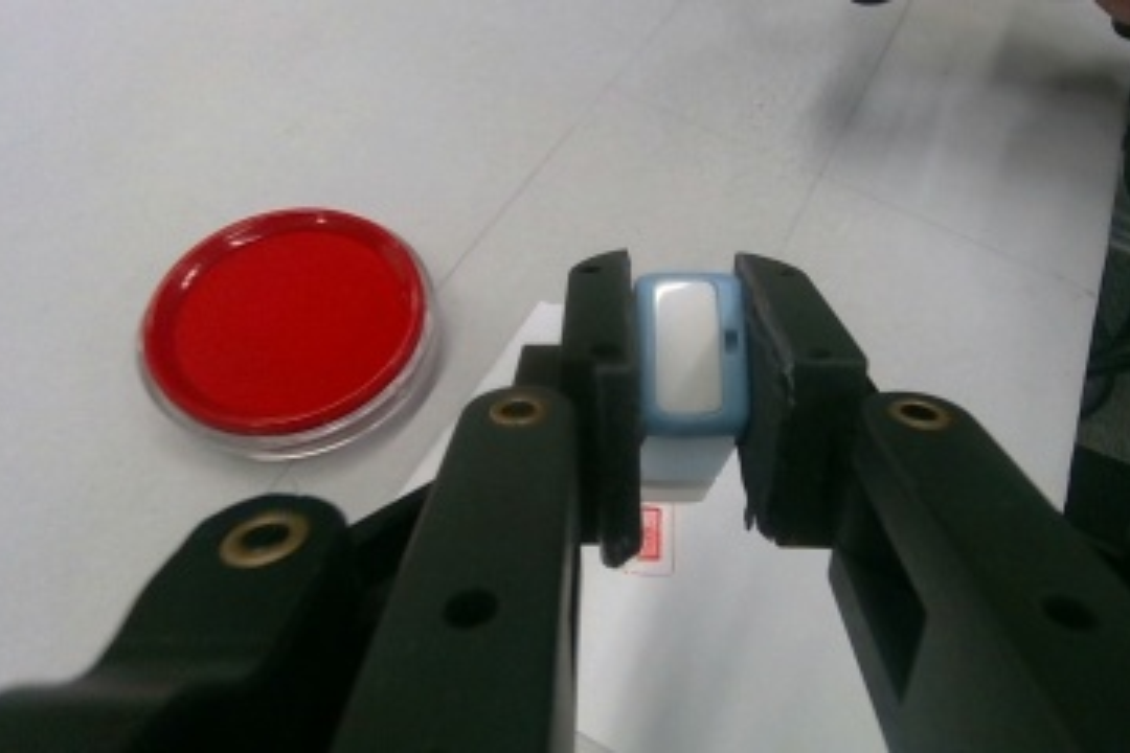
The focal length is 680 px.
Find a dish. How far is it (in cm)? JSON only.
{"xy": [284, 324], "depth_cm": 19.0}
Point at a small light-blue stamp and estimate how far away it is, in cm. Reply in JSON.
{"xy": [688, 356], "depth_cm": 10.3}
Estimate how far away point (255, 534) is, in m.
0.062
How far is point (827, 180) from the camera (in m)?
0.258
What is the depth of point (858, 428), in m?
0.081
